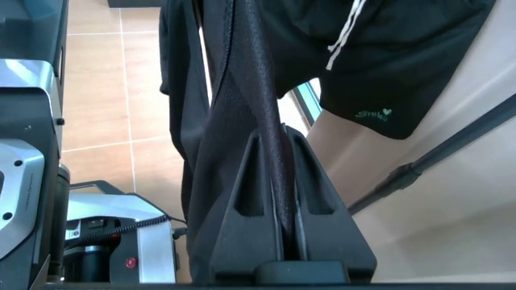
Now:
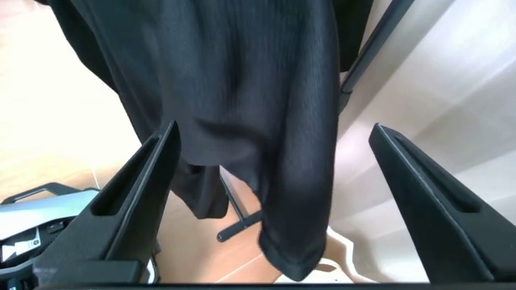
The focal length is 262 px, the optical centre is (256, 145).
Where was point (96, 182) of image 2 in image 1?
[134, 186]
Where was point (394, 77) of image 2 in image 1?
[450, 158]
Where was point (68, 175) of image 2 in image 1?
[112, 174]
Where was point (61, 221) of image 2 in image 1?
[102, 219]
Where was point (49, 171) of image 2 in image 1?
[96, 166]
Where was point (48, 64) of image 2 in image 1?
[118, 70]
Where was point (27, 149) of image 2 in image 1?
[83, 142]
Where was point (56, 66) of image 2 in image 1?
[124, 73]
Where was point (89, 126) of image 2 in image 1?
[139, 133]
